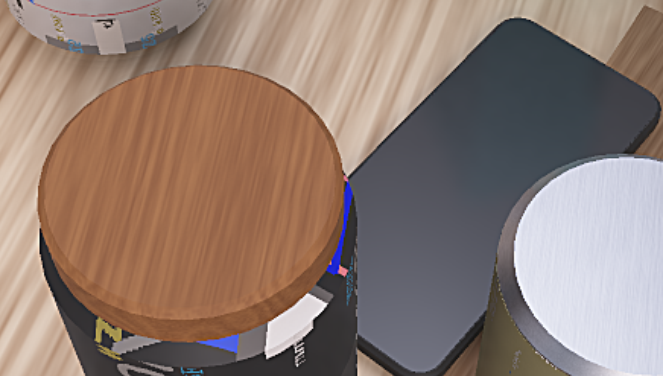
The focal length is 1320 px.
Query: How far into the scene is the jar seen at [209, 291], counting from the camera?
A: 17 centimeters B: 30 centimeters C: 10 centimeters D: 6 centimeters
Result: B
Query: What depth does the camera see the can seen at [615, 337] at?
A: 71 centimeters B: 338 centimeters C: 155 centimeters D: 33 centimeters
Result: D
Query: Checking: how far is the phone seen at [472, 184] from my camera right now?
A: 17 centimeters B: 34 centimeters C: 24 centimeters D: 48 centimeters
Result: D
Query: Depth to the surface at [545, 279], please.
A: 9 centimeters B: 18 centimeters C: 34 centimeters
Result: C
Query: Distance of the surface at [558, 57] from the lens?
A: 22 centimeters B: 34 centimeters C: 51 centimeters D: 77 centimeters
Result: C
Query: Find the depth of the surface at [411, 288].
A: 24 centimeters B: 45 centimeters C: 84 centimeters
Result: B
